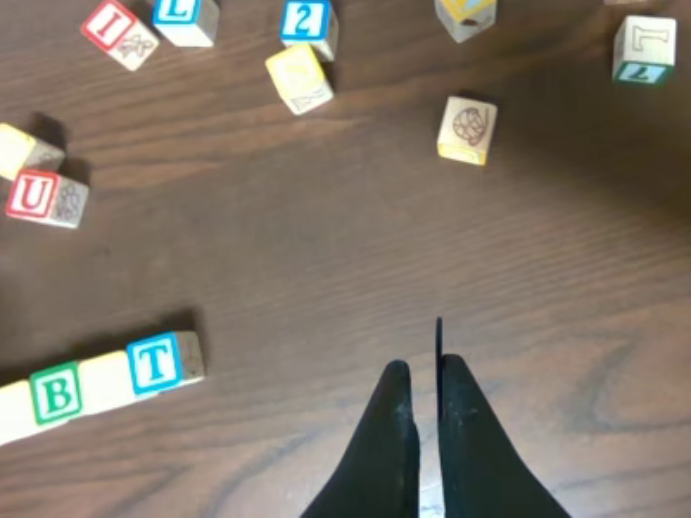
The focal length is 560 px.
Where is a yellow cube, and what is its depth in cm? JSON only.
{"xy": [297, 71], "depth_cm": 35.1}
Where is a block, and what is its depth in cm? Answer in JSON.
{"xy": [465, 2], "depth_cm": 35.3}
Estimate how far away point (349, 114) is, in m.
0.375
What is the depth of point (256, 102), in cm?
38.2
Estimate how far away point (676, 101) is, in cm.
36.0
